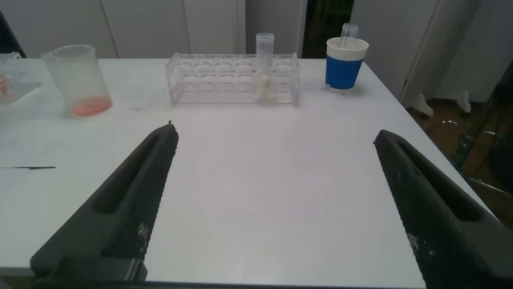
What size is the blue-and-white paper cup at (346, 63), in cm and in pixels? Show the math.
True span ≈ 9.6 cm
Edges: (345, 88), (348, 38)
Span in the image = sqrt((348 - 345)^2 + (88 - 38)^2) = 50 px
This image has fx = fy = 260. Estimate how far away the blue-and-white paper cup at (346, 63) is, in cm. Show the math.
Depth = focal length * true span / span in the image = 260 * 9.6 / 50 = 49.9 cm
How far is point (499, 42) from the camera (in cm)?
154.2
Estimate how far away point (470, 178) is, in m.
1.152
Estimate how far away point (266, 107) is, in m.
0.481
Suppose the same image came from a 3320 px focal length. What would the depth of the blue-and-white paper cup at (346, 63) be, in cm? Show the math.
Depth = focal length * true span / span in the image = 3320 * 9.6 / 50 = 637.4 cm
